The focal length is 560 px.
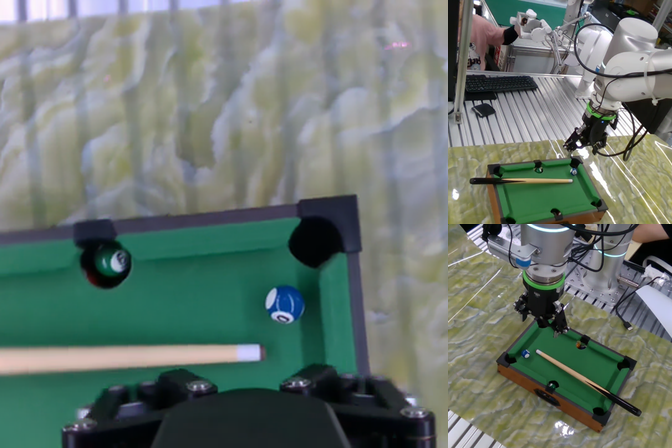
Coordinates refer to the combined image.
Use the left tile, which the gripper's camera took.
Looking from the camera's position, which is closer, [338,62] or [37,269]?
[37,269]

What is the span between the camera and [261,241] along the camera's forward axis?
0.374m

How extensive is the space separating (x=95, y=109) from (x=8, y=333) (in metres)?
0.181

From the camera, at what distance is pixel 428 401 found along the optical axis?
437 millimetres

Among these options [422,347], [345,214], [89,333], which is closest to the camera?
[345,214]

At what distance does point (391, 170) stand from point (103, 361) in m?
0.259

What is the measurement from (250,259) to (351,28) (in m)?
0.205

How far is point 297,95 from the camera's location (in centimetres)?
44.5

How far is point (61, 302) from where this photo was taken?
39.7cm

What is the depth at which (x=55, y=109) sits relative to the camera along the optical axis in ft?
1.486

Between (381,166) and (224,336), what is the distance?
0.183 metres

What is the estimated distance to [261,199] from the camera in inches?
17.51

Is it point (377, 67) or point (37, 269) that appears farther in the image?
point (377, 67)

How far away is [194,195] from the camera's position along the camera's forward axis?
447mm

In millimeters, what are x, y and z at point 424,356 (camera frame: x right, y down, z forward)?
(159, 105, 438)

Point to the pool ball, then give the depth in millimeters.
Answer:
[284,305], 367 millimeters

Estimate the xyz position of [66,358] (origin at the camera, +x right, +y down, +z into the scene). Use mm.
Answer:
(-103, 88, 374)

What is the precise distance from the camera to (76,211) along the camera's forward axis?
451 mm
